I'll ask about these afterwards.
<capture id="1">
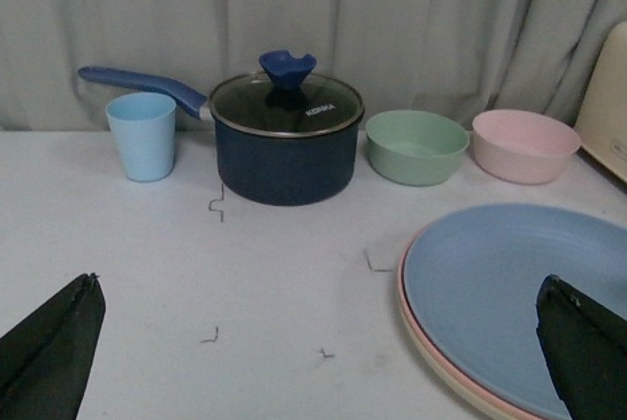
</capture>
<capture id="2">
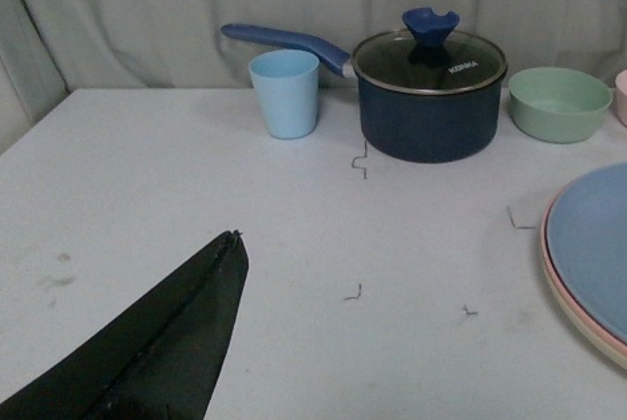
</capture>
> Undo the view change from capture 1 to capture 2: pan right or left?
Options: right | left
right
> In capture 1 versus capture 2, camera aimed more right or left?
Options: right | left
right
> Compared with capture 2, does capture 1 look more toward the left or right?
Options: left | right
right
